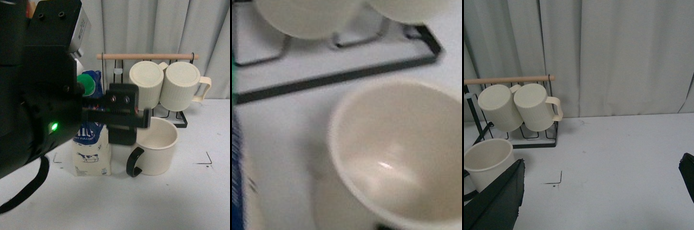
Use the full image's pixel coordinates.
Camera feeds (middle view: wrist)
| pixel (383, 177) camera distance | 33.2cm |
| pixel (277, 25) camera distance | 31.3cm |
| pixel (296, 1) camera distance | 28.0cm |
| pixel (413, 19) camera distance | 35.0cm |
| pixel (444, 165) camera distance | 30.5cm |
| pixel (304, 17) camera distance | 29.4cm |
